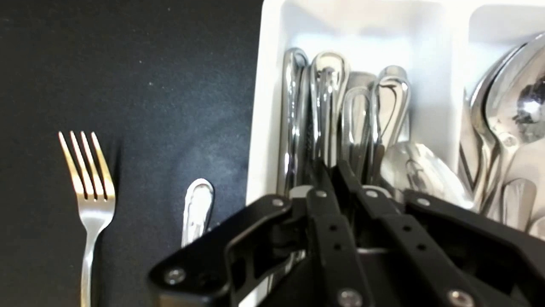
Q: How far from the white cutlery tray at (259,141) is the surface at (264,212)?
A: About 4.9 centimetres.
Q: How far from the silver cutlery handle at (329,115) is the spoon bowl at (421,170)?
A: About 5.7 centimetres.
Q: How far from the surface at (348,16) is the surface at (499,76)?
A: About 9.0 centimetres.
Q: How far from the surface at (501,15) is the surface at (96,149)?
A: About 24.5 centimetres.
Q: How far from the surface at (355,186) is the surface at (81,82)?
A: About 18.8 centimetres.
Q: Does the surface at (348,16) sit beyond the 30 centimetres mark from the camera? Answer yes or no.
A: no
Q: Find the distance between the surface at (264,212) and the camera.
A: It's 11.4 centimetres away.
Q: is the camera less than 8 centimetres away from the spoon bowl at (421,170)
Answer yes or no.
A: no
